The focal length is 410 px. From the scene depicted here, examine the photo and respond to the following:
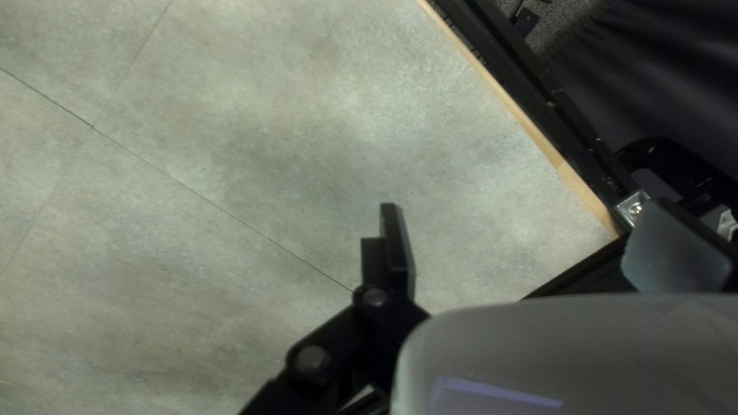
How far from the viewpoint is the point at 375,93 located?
223 mm

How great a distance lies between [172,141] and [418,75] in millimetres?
143

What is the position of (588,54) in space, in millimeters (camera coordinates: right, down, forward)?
(526, -368, 979)

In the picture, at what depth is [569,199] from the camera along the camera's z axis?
0.866 ft

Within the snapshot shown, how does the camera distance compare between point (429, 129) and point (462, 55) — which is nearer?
point (462, 55)

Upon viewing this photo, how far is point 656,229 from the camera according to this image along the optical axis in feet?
0.45

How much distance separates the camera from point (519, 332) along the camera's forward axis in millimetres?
76

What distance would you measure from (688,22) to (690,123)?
20.7 centimetres

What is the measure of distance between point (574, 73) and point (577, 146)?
89.7 centimetres

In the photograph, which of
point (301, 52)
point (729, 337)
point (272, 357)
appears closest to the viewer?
point (729, 337)

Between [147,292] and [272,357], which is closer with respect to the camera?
[147,292]

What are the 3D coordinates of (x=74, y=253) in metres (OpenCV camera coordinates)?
(-0.200, 0.029, 0.283)

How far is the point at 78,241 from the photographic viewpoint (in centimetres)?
27.7

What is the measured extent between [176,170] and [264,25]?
0.10m

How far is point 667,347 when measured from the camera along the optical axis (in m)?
0.07

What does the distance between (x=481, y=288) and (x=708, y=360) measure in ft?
0.80

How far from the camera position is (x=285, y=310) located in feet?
1.05

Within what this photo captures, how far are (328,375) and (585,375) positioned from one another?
5.2 centimetres

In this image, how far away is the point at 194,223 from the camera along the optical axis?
27.0cm

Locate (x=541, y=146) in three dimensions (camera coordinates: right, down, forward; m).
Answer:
(0.103, -0.038, 0.245)

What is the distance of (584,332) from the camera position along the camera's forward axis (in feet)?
0.25

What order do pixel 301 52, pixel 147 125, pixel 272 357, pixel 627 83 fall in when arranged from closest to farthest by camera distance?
pixel 301 52, pixel 147 125, pixel 272 357, pixel 627 83

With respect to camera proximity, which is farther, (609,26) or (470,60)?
(609,26)
